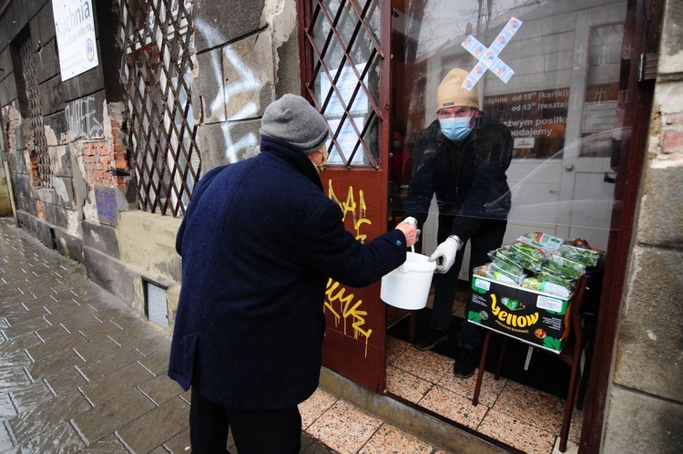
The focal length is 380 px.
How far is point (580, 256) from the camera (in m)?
2.12
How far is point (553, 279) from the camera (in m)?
2.01
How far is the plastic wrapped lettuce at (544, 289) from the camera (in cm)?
195.5
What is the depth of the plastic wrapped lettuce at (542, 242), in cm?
230.5
